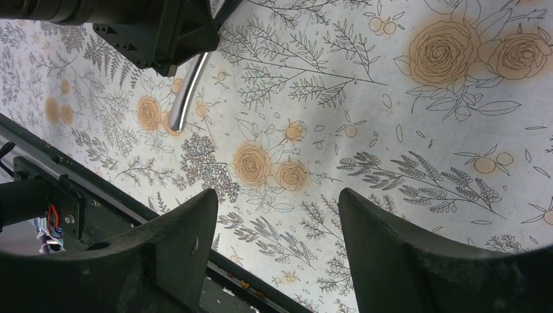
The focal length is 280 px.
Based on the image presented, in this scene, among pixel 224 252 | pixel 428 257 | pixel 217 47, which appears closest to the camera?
pixel 428 257

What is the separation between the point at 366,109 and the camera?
0.209 m

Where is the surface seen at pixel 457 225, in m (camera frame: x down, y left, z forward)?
(0.045, -0.123, 0.193)

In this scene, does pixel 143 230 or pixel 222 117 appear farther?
pixel 222 117

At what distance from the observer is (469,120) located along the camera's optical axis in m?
0.180

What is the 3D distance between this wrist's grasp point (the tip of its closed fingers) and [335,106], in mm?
103

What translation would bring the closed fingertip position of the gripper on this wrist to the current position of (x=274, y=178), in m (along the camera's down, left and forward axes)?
(-0.002, 0.003, 0.106)

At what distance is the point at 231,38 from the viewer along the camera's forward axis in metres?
0.254

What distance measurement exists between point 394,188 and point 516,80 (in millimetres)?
98

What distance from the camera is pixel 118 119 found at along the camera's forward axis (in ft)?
1.137

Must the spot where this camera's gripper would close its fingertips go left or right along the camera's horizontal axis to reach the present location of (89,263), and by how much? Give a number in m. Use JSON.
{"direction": "left", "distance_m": 0.033}

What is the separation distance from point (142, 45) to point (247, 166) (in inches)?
5.30

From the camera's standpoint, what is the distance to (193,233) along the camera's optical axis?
0.352ft

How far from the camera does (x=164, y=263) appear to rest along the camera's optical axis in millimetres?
81

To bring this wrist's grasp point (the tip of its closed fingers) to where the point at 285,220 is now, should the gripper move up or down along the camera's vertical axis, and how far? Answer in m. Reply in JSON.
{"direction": "down", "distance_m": 0.036}

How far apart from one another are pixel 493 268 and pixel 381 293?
5.0 centimetres

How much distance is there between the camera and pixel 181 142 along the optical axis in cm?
30.3

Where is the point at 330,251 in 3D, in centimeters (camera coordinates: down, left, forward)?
(7.8, -4.4, 24.0)

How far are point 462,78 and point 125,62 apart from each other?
0.336m

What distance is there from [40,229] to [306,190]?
52.1 cm

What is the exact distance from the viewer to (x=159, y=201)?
0.335m

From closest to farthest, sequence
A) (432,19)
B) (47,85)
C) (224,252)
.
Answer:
(432,19) → (224,252) → (47,85)

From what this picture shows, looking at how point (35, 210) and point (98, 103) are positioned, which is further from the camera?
point (35, 210)

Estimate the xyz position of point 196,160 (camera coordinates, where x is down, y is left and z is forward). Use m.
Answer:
(0.000, 0.087, 0.297)

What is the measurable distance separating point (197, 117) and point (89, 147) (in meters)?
0.207

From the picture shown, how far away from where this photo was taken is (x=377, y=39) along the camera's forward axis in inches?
7.82

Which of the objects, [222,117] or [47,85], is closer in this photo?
[222,117]
